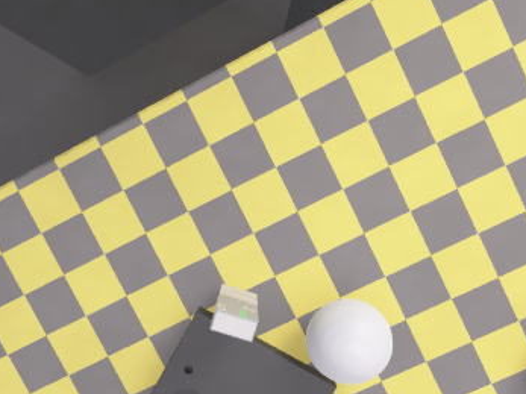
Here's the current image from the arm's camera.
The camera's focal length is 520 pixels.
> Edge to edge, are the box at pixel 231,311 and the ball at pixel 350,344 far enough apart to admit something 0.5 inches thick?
Yes
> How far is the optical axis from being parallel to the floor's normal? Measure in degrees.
3
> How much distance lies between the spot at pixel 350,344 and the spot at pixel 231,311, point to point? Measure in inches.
2.3
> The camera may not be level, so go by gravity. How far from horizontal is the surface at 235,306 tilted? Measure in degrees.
90
